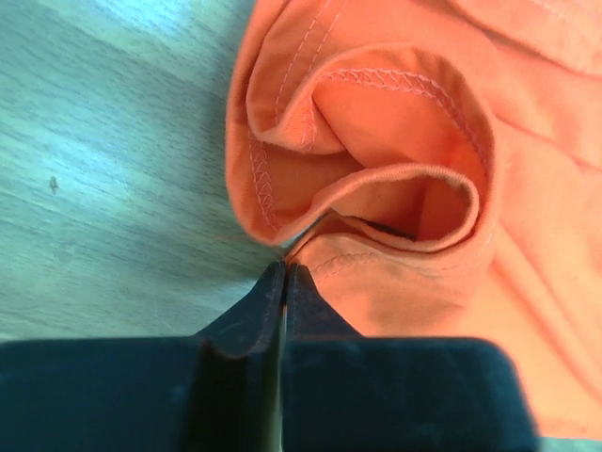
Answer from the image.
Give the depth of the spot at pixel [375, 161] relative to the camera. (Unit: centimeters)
Roughly 12.2 centimeters.

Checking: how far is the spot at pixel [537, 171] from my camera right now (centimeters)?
Close to 15.0 centimeters.

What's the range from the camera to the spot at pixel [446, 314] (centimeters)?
Its depth is about 16.4 centimeters.

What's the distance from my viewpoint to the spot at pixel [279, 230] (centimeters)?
Roughly 12.2 centimeters from the viewpoint.

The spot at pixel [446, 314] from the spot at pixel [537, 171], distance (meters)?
roughly 0.071 meters

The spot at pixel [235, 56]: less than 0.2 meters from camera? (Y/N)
Y

